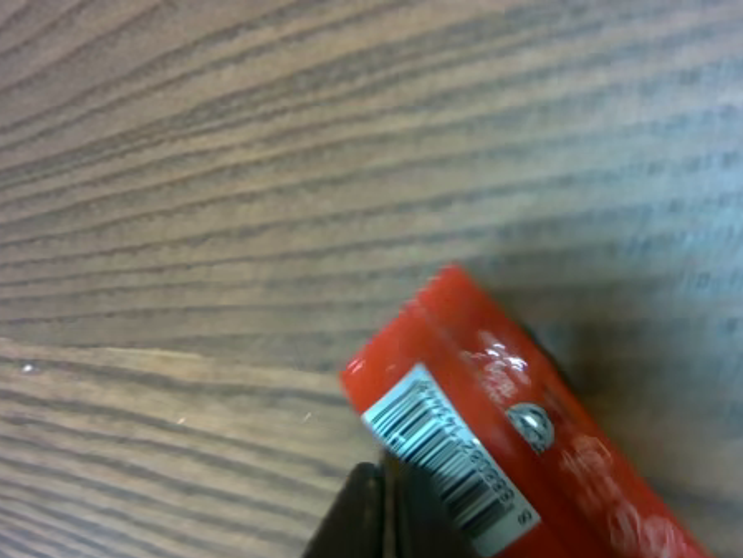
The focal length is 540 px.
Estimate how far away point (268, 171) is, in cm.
12.2
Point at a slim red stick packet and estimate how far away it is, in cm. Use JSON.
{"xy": [462, 399], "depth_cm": 8.7}
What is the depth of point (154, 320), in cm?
13.0
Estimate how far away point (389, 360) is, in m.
0.092
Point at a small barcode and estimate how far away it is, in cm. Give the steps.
Pixel: (416, 421)
Endpoints: (390, 389), (515, 539)
Span in the image = sqrt((515 - 390)^2 + (539 - 389)^2) = 195 px
True span: about 3.0 cm
Depth = focal length * true span / span in the image = 540 * 3.0 / 195 = 8.3 cm
